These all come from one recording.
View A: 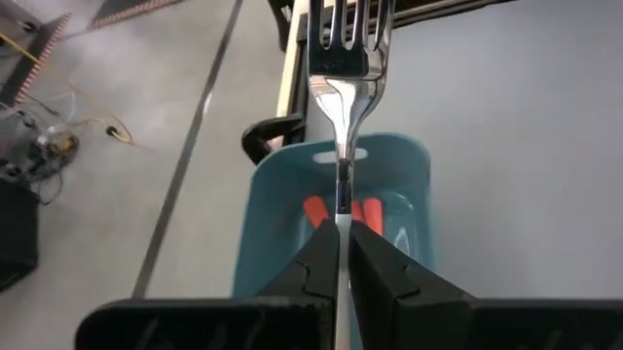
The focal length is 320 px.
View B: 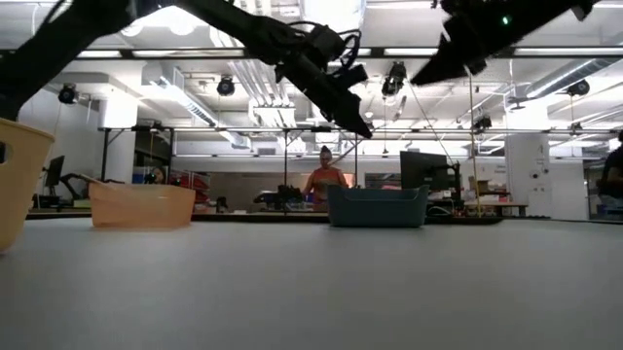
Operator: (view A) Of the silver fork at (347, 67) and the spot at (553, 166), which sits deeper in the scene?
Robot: Looks like the spot at (553, 166).
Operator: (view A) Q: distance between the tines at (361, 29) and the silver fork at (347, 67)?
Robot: Looks like 1.2 centimeters.
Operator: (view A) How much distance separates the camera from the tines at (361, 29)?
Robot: The camera is 9.7 centimeters from the tines at (361, 29).
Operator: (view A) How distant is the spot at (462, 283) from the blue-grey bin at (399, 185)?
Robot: Around 9.2 centimeters.
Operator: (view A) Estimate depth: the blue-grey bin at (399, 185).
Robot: It's about 28.0 centimeters away.
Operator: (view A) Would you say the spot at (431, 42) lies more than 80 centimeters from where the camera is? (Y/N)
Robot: N
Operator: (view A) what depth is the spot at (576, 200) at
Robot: About 24.1 centimeters from the camera.
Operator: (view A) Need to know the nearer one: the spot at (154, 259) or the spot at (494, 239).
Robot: It's the spot at (494, 239).
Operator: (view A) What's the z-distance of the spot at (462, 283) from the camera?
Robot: About 24.1 centimeters from the camera.
